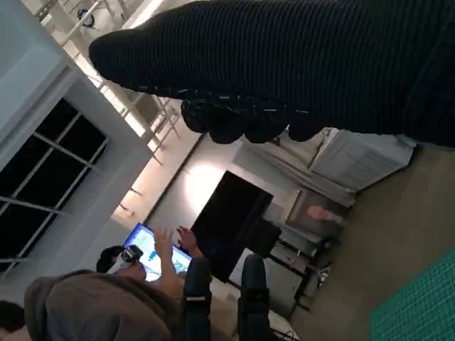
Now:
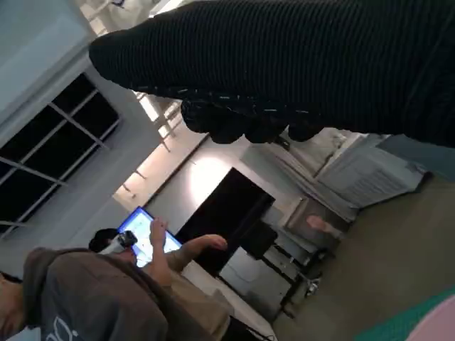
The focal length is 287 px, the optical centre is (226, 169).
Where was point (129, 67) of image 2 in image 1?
on the gripper
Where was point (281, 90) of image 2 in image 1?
on the gripper
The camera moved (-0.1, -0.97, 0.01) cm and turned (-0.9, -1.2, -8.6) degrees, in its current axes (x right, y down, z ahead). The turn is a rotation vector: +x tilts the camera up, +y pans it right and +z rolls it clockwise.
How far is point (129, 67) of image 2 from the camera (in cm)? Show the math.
In image 1: it moves with the camera, so can't triangulate
Depth ≈ 8.0 cm
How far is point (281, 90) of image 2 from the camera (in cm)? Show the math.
In image 1: it moves with the camera, so can't triangulate
Depth ≈ 6.4 cm
